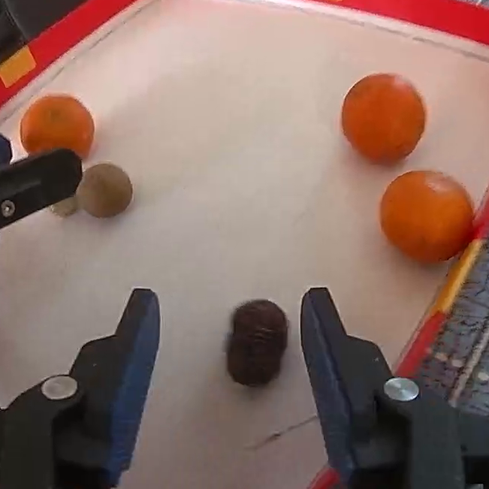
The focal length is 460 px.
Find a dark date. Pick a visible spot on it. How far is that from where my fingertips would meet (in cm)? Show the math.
Where the fingertips would meet: at (230, 315), depth ~ 12.9 cm
Dark date: at (257, 342), depth ~ 13.0 cm
Ahead = object depth - fingertip depth = 13.0 - 12.9 = 0.1 cm
Right of the fingertips ~ 0.8 cm
Down from the fingertips ~ 0.9 cm
Straight-line distance = sqrt(ahead**2 + right**2 + down**2) = sqrt(0.1**2 + 0.8**2 + 0.9**2) = 1.2 cm
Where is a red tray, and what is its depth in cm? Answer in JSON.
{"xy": [232, 192], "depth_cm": 18.3}
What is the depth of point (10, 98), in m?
0.263
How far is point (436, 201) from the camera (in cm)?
12.9
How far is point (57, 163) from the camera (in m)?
0.151
